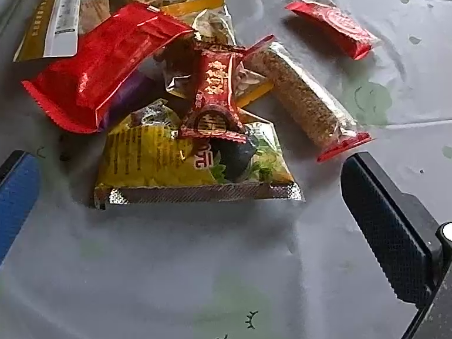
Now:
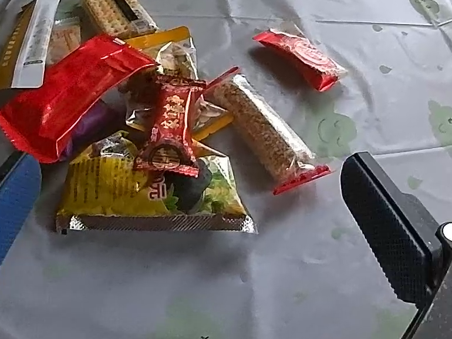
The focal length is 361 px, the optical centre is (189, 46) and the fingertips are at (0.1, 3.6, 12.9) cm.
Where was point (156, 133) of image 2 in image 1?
[201, 99]
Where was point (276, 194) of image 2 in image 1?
[320, 161]
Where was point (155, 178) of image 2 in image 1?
[200, 146]
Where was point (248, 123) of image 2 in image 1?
[289, 89]
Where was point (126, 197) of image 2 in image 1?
[171, 166]
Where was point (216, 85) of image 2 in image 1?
[254, 52]
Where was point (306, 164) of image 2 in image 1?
[348, 130]
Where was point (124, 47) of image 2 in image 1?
[159, 14]
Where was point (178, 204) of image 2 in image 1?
[225, 173]
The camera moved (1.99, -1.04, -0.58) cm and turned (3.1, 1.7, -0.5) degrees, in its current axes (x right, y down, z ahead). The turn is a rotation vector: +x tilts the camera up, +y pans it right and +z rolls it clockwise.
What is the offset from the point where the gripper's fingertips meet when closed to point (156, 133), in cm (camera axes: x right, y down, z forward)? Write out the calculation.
Match in image 1: (201, 99)
Lens distortion: small
Corrected for the turn = (201, 99) rotated by (-3.1, -1.7, 0.5) degrees = (190, 119)
Disparity in x = 190 - 156 = 34 px
Pixels from centre = 190 - 189 = 1 px
Depth = (focal length * move right - pixels from centre * move ahead) / disparity = (361 * 1.99 - 1 * (-0.58)) / 34 = (718.39 - (-0.58)) / 34 = 718.97 / 34 = 21.1 cm
Right of the camera = (x - centre x) * depth / focal length = (156 - 189) * 21.1 / 361 = -1.9 cm
Down from the camera = (y - centre y) * depth / focal length = (133 - 46) * 21.1 / 361 = 5.1 cm
Offset = (right, down, depth) - fingertips = (-1.9, 5.1, 21.1) - (0.1, 3.6, 12.9) = (-2.0, 1.5, 8.2) cm
Would the fingertips close on that exact spot? no
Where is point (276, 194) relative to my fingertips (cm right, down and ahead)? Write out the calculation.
Match in image 1: (320, 161)
Lens distortion: too large to triangulate
Depth by eye: about 21.3 cm
Right of the camera: about 5.6 cm
Down from the camera: about 9.5 cm
Offset = (right, down, depth) - fingertips = (5.6, 9.5, 21.3) - (0.1, 3.6, 12.9) = (5.5, 5.9, 8.4) cm
Would the fingertips close on that exact spot? no
